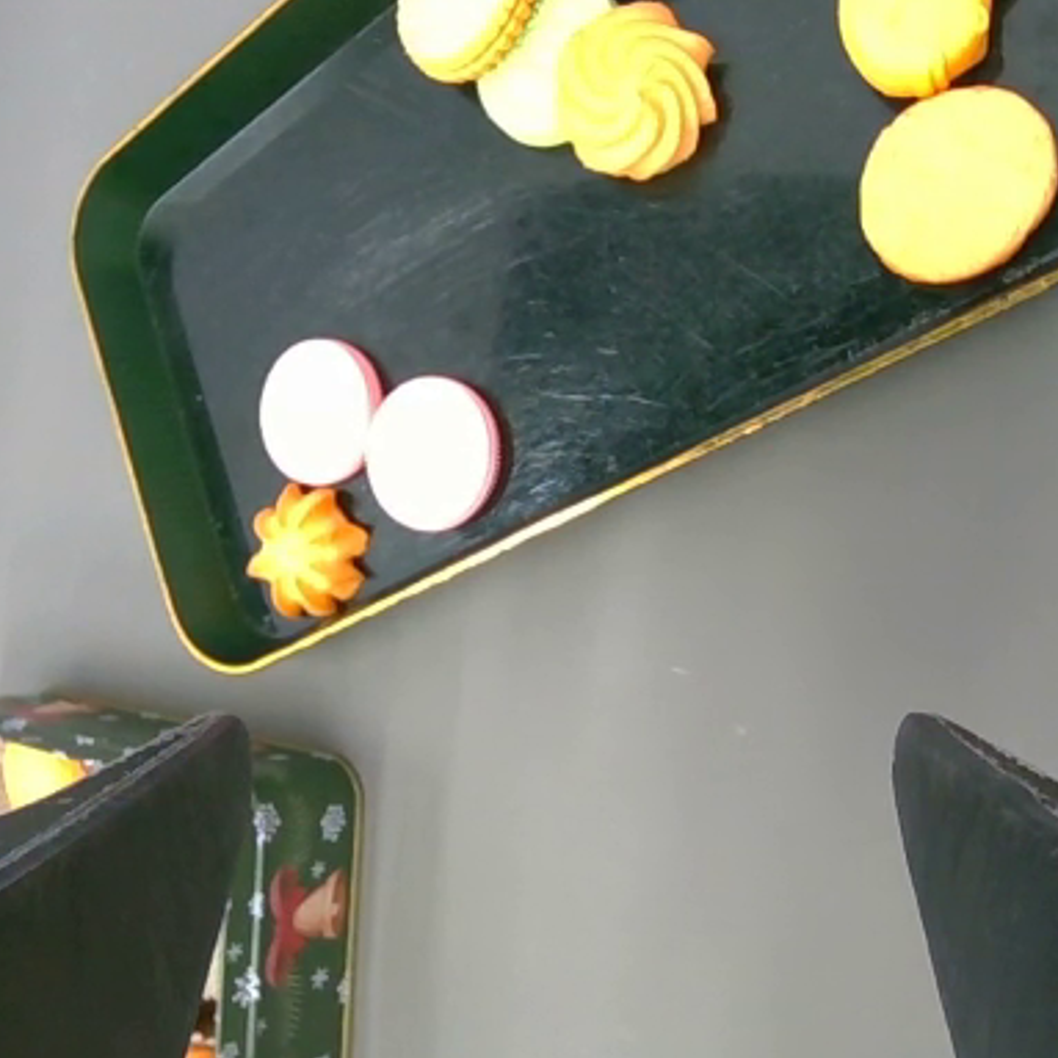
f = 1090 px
Looking at the picture, what's the actual width of the orange patterned cookie near (636, 92) (centimeters)?
3.9 centimeters
Using depth, how far is the round orange cookie near (962, 175) from the orange patterned cookie near (636, 92) (centimeters)?
8.3 centimeters
